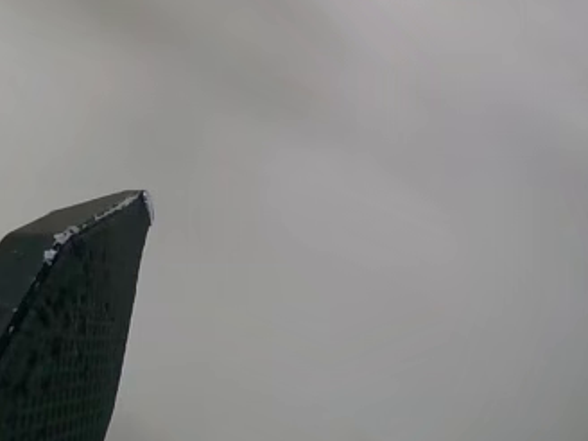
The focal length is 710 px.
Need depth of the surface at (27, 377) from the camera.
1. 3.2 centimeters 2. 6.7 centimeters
2
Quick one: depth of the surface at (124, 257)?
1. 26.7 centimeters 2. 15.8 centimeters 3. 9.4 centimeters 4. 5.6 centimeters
3
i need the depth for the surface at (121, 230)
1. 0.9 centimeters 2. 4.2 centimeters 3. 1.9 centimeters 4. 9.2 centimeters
4
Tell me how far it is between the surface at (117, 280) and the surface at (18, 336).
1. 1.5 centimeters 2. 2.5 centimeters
2
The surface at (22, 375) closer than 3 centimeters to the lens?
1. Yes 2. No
2
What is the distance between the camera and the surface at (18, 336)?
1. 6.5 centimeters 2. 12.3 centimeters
1
